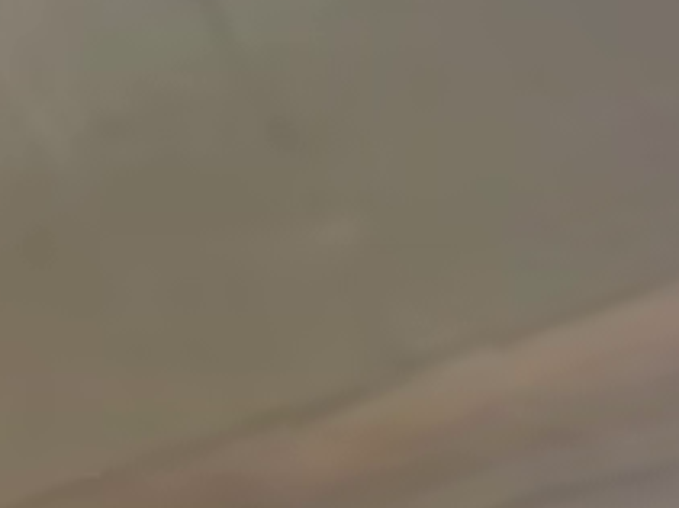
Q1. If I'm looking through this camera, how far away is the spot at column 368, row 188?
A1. 25.7 in or so.

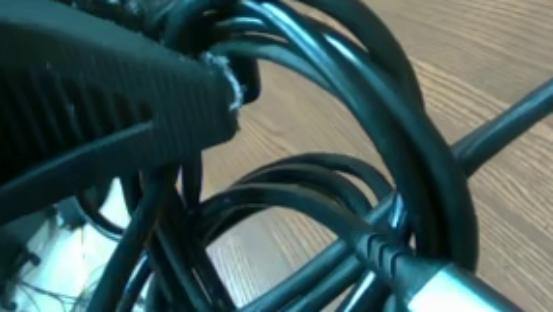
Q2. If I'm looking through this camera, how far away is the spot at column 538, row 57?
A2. 21.4 in or so.

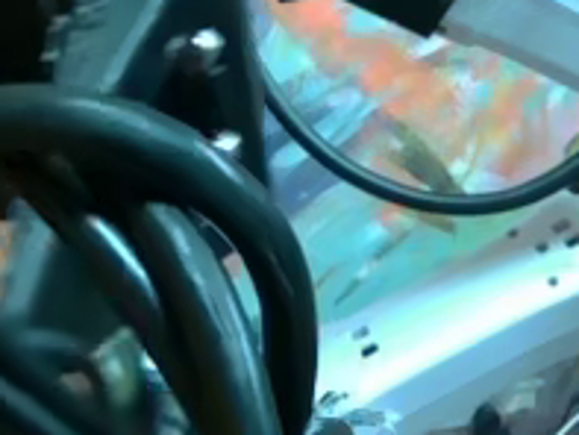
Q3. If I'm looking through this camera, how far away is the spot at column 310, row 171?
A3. 46.6 in or so.

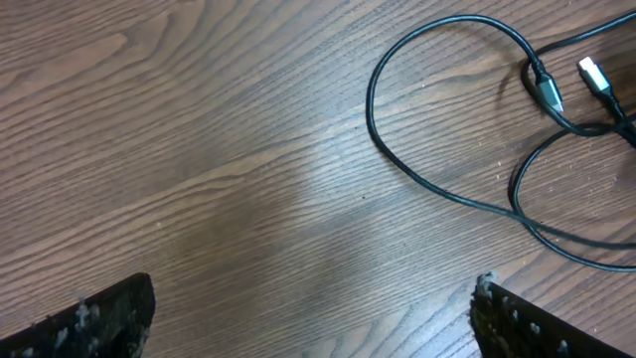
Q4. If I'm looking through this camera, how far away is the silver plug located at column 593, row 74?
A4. 9.9 in or so.

